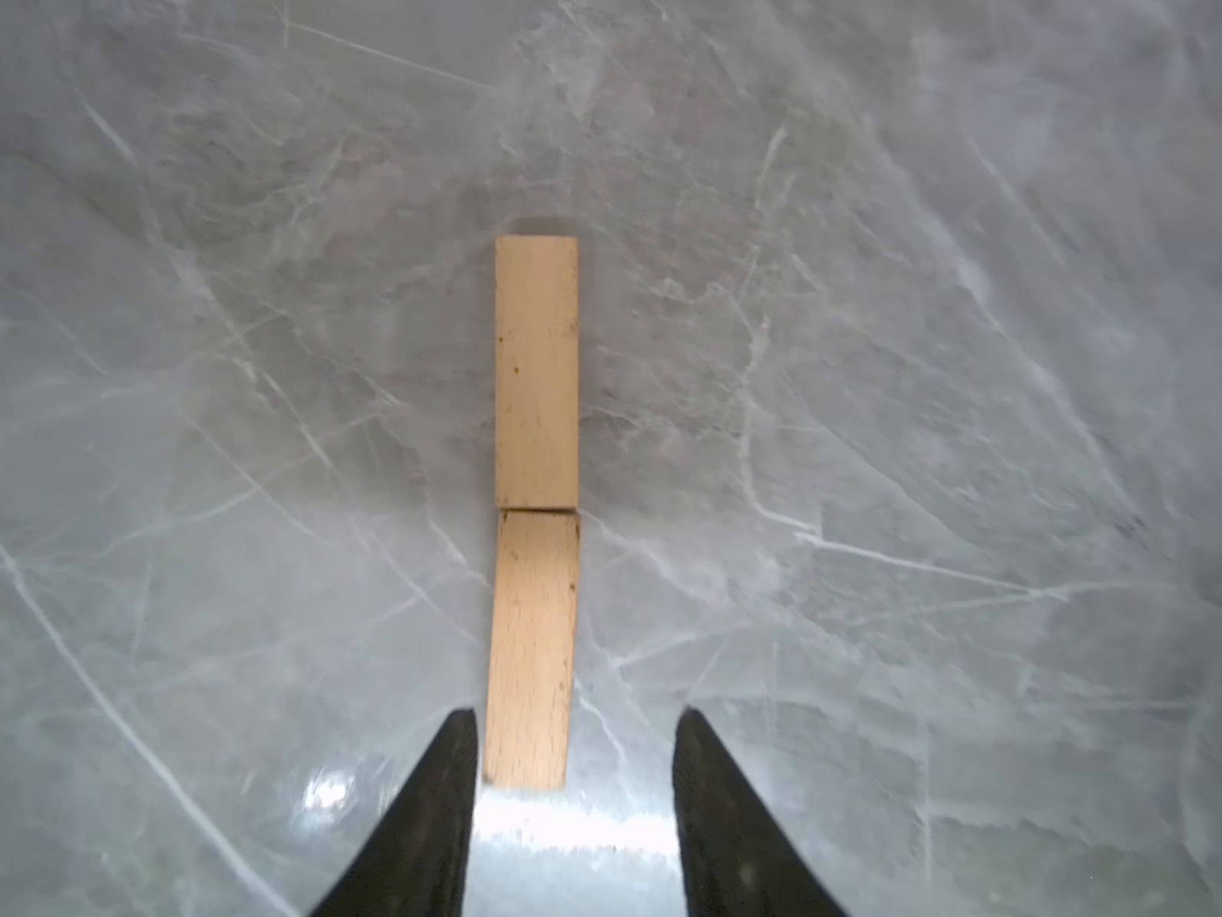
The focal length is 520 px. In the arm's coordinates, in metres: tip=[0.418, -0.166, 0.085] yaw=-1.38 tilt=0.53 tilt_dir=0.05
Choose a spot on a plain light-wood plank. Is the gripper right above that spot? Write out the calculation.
Plain light-wood plank: at (538, 562)
Spot straight below the gripper: (557, 648)
Error right in the picture ≈ -0.006 m
Error up in the picture ≈ 0.023 m
Picture right, in the arm's axes = (cos(yaw), sin(yaw)) = (cos(-1.38), sin(-1.38)) = (0.190, -0.982)
Picture up, in the arm's axes = (-sin(yaw), cos(yaw)) = (0.982, 0.190)
Move = error right · picture right + error up · picture up = -0.006 · (0.190, -0.982) + 0.023 · (0.982, 0.190) = (0.021, 0.010) m
Target = tip + move = (0.418, -0.166) + (0.021, 0.010) = (0.439, -0.156) m
Length of the move = √(0.021² + 0.010²) = 0.023 m
Lined up (within 0.02 m)? 0.023 ≥ 0.02, so no
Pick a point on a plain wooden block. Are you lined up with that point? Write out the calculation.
Plain wooden block: at (538, 326)
Spot straight below the gripper: (557, 648)
Error right in the picture ≈ -0.006 m
Error up in the picture ≈ 0.088 m
Picture right, in the arm's axes = (cos(yaw), sin(yaw)) = (cos(-1.38), sin(-1.38)) = (0.190, -0.982)
Picture up, in the arm's axes = (-sin(yaw), cos(yaw)) = (0.982, 0.190)
Move = error right · picture right + error up · picture up = -0.006 · (0.190, -0.982) + 0.088 · (0.982, 0.190) = (0.085, 0.023) m
Target = tip + move = (0.418, -0.166) + (0.085, 0.023) = (0.503, -0.143) m
Length of the move = √(0.085² + 0.023²) = 0.088 m
Lined up (within 0.02 m)? 0.088 ≥ 0.02, so no
